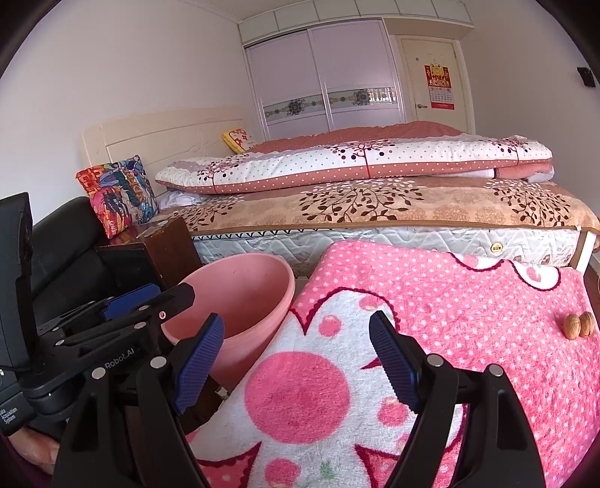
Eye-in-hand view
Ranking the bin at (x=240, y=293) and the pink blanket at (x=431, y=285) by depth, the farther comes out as the bin.
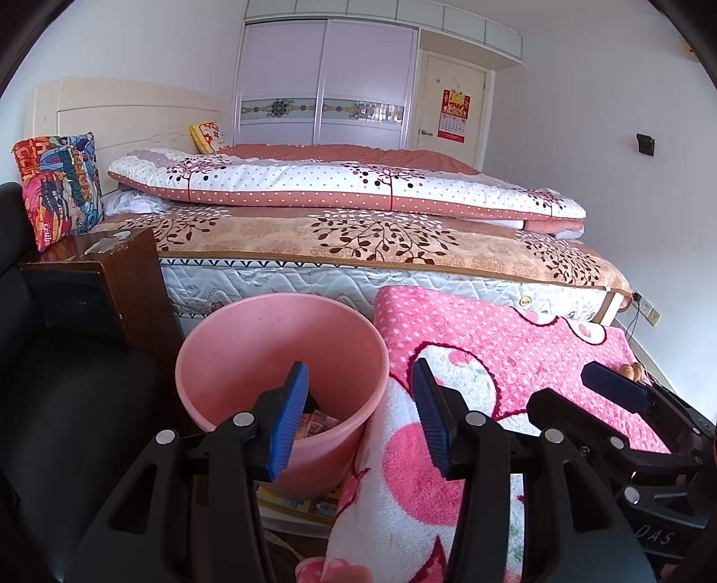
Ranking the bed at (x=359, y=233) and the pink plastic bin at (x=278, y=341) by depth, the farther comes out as the bed.
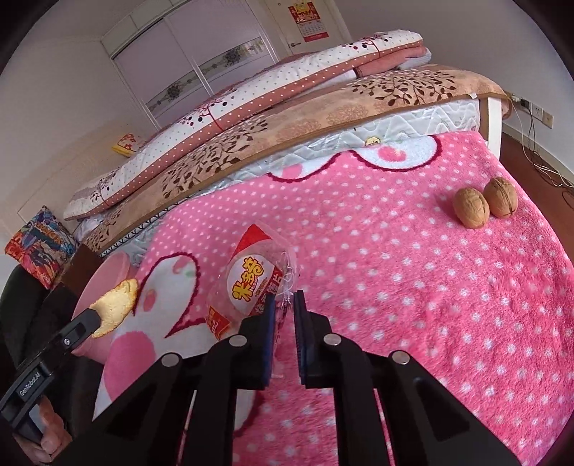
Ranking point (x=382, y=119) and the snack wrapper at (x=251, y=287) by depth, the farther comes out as point (x=382, y=119).
